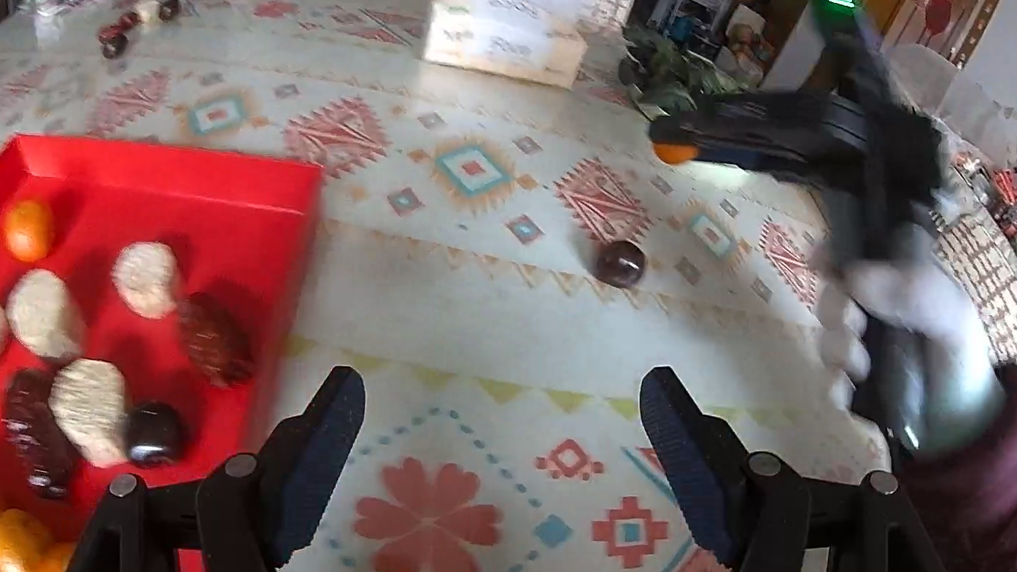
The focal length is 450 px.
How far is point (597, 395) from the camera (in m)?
0.200
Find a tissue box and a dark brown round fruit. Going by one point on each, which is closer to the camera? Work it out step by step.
Tissue box: pixel (498, 35), depth ≈ 34.8 cm
Dark brown round fruit: pixel (620, 265), depth ≈ 23.5 cm
Depths: 23.5 < 34.8
Closer to the camera: dark brown round fruit
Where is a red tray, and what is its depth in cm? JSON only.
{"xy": [239, 219], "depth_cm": 20.1}
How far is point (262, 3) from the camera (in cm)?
38.7
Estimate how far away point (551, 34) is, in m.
0.357
